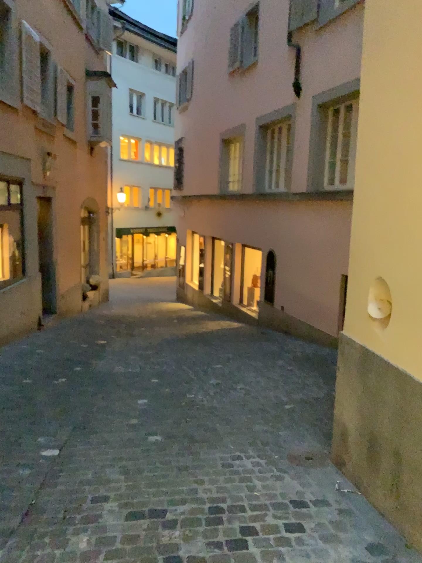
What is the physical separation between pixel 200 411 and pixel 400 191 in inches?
102

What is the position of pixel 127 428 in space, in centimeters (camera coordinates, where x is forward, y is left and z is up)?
(371, 65, -121)

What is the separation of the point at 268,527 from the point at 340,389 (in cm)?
98

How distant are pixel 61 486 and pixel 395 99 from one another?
2.84m

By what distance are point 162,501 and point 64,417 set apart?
1.66m

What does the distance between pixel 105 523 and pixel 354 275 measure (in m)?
1.95

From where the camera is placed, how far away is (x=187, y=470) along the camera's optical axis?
297cm

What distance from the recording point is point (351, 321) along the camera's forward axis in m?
2.88

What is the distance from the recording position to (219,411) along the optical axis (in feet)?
13.4

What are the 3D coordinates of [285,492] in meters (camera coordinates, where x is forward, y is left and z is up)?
(2.69, -0.43, -1.24)

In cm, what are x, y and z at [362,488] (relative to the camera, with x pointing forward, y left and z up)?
(267, -87, -121)

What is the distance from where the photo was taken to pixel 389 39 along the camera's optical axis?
239cm

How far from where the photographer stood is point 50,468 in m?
3.02

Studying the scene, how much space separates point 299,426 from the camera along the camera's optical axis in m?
3.71

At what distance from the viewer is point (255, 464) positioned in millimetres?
3053

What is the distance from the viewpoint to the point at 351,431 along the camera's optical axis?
2824mm

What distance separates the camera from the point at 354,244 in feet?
9.18
